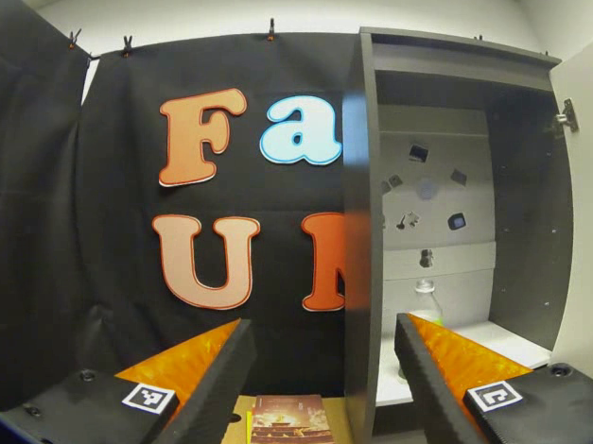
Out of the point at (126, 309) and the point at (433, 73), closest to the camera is the point at (433, 73).
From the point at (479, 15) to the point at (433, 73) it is 171.9 centimeters.
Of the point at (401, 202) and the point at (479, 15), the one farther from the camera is the point at (479, 15).
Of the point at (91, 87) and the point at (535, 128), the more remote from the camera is the point at (91, 87).
